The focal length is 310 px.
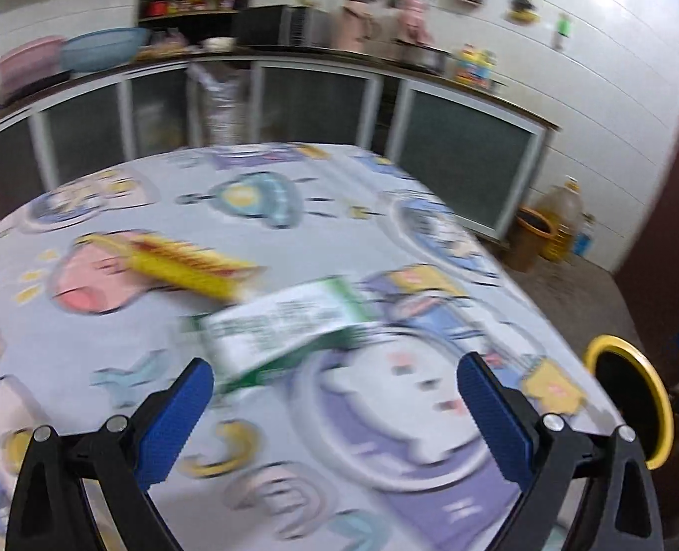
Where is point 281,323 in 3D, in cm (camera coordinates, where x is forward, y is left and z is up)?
(22.4, 4.3, -3.6)

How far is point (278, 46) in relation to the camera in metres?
1.206

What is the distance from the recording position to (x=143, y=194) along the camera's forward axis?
1.268ft

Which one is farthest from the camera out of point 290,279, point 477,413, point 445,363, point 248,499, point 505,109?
point 505,109

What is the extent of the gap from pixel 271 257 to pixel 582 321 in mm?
1565

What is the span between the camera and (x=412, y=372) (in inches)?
9.74

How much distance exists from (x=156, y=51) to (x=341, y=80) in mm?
1071

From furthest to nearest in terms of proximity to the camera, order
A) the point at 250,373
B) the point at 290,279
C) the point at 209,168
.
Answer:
the point at 209,168 → the point at 290,279 → the point at 250,373

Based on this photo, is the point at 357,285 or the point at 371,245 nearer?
the point at 357,285

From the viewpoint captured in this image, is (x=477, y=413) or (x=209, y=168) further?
(x=209, y=168)

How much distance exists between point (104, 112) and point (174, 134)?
21.28 inches

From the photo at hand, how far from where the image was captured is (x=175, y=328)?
235mm

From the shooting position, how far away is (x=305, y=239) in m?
0.362

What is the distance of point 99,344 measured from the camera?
20.2cm

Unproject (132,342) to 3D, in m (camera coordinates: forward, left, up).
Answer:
(0.214, 0.178, -0.058)

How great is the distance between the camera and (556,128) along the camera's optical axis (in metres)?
0.899

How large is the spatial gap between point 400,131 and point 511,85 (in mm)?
851

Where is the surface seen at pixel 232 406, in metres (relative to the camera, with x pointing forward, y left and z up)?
(0.196, 0.077, -0.095)

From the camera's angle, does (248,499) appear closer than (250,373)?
Yes

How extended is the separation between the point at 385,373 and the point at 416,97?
3.860ft

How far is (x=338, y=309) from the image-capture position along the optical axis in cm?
24.8

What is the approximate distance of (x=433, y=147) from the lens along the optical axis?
3.835ft

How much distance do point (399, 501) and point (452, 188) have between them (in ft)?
4.267
